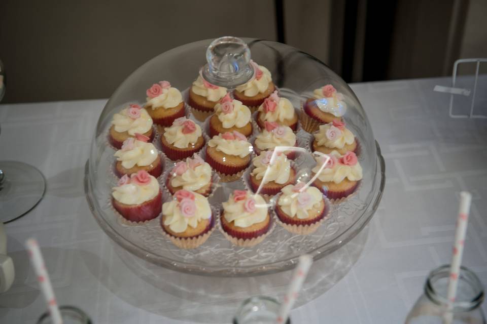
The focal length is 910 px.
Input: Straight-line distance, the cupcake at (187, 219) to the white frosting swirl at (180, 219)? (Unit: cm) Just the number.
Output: 0.8
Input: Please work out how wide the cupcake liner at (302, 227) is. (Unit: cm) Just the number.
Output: 5.2
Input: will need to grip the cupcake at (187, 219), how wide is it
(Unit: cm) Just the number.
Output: 5.8
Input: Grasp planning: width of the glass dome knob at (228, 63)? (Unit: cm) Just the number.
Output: 4.7
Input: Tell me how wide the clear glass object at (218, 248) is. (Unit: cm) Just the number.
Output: 31.0
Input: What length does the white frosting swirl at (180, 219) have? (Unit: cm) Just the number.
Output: 4.7
